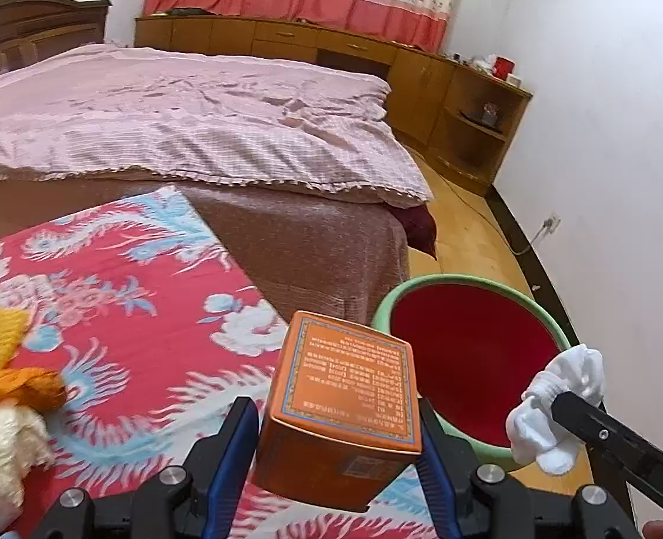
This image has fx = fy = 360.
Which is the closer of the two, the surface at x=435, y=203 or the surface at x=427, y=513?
The surface at x=427, y=513.
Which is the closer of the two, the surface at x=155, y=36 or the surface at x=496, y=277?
The surface at x=496, y=277.
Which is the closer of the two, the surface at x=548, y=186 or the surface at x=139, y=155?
The surface at x=139, y=155.
